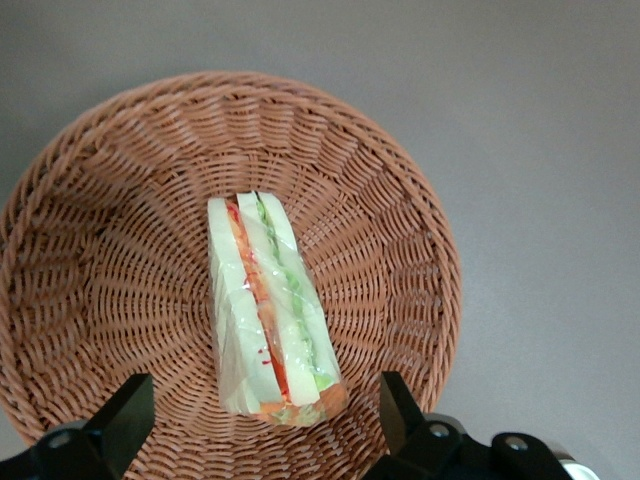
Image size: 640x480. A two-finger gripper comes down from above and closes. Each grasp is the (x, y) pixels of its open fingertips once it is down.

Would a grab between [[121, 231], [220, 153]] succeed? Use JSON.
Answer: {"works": false, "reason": "misses"}

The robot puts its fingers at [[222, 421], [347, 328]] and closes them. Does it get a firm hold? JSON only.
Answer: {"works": true}

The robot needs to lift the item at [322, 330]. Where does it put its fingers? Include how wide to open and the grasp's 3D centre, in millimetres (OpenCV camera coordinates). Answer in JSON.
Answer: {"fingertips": [[204, 348], [350, 326]], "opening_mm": 76, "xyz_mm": [-23, 48, 203]}

